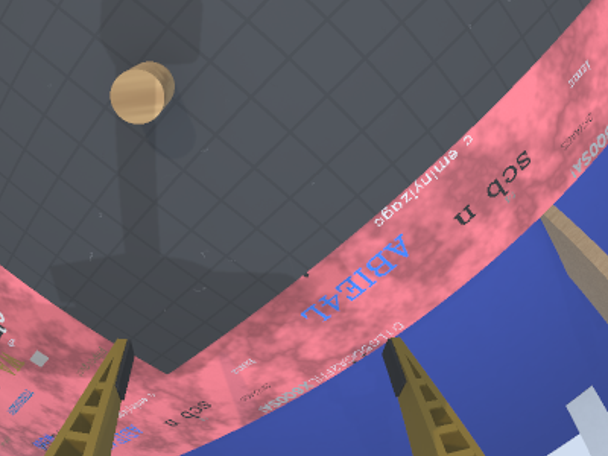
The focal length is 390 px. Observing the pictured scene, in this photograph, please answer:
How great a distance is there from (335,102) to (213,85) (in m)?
0.052

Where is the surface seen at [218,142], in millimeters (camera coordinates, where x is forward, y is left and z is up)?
(164, 37, 37)

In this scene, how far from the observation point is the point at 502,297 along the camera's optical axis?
1566 mm

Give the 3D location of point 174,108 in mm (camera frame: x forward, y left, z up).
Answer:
(154, 54, 51)

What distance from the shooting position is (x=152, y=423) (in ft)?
0.937

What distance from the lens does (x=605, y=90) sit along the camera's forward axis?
0.173 m

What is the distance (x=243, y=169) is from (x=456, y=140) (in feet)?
0.337

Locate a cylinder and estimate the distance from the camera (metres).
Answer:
(142,91), 0.129 metres

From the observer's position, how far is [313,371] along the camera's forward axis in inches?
10.18

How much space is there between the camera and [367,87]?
0.159 meters

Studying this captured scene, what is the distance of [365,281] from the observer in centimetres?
21.9

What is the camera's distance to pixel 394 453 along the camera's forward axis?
7.485ft

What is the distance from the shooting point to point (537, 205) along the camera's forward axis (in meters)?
0.207
